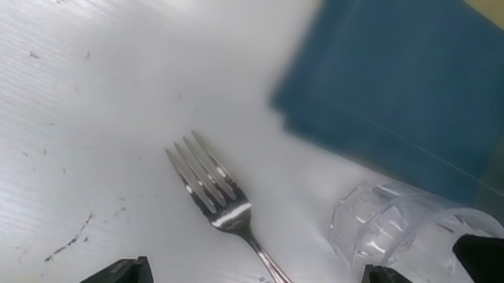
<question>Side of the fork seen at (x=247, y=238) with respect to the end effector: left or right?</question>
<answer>Left.</answer>
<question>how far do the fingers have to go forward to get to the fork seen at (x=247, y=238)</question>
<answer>11.3 cm.</answer>
